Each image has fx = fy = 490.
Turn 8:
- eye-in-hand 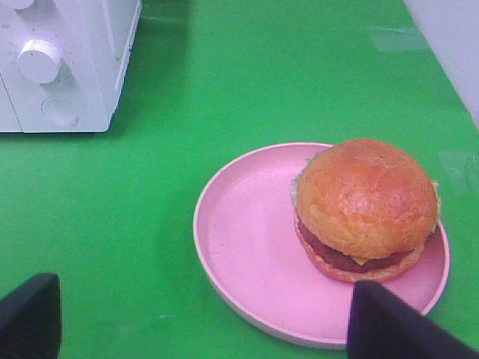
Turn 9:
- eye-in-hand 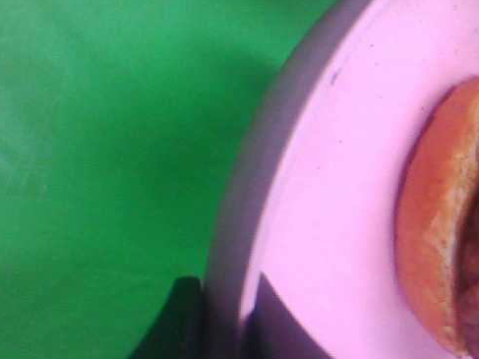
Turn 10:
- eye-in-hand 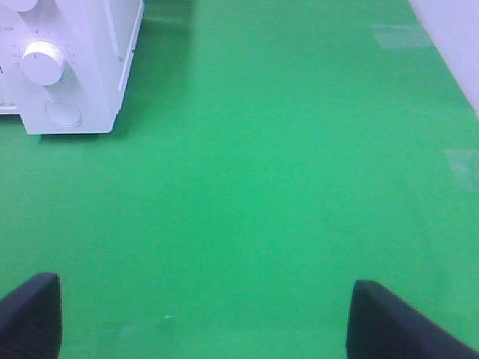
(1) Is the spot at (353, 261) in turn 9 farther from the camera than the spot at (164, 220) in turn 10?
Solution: no
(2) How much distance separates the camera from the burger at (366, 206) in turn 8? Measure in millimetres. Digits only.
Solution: 340
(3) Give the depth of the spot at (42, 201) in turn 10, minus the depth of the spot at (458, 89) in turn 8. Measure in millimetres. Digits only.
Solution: -143
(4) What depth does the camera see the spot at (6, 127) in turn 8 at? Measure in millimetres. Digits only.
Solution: 502
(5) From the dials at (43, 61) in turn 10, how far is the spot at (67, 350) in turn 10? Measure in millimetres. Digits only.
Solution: 247
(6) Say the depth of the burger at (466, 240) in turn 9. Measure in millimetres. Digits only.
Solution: 154
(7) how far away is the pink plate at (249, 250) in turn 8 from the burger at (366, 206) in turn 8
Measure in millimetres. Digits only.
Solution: 122
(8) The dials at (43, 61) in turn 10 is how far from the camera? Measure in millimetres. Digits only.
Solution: 432
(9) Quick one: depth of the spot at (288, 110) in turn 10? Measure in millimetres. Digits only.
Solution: 561
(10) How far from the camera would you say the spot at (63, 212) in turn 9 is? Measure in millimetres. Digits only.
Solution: 210
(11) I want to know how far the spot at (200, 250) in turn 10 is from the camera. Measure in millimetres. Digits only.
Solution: 426
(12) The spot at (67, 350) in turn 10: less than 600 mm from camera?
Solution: yes
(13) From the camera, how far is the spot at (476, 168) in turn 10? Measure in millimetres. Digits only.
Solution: 499
